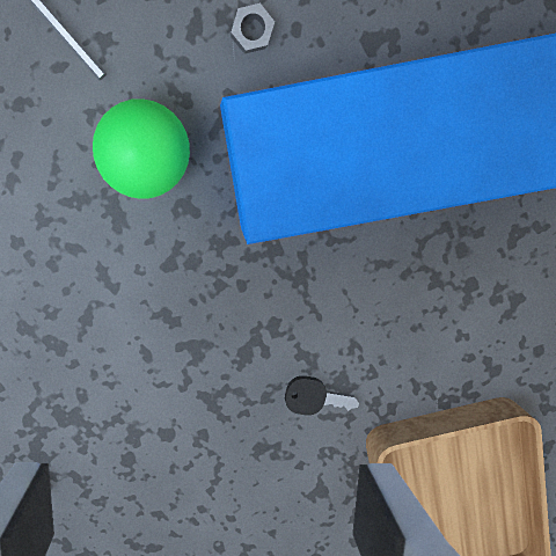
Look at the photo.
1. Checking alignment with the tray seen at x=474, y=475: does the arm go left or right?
right
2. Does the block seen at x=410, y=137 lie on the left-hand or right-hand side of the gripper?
right
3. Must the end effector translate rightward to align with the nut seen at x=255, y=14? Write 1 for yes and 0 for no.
1
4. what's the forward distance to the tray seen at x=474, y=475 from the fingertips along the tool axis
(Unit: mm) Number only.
117
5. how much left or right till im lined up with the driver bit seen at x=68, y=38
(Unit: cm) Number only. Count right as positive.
-5.7
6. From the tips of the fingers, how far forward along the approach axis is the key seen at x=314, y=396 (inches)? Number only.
4.5
